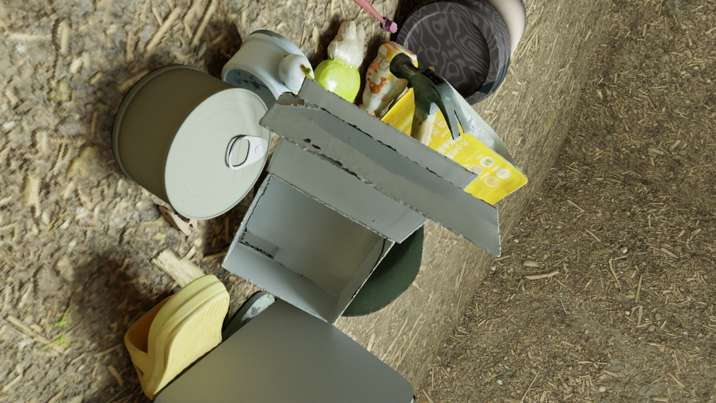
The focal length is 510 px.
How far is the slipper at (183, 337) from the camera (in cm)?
56.7
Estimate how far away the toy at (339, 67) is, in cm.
65.8
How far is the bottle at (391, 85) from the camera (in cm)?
75.6
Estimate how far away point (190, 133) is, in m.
0.44
